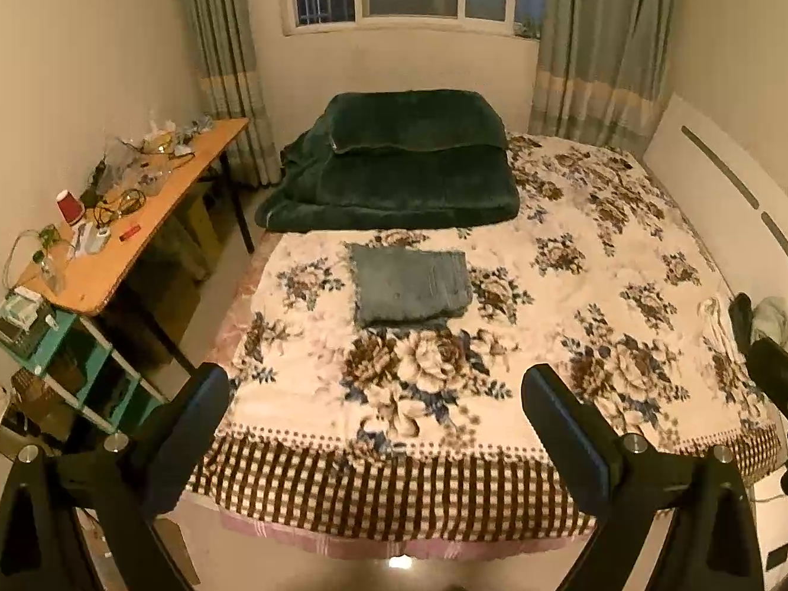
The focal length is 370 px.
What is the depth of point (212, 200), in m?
2.258
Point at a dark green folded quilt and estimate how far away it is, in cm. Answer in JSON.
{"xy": [400, 166], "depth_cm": 132.2}
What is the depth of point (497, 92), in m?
1.927
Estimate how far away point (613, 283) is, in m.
1.043
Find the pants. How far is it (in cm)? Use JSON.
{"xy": [410, 285], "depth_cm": 100.5}
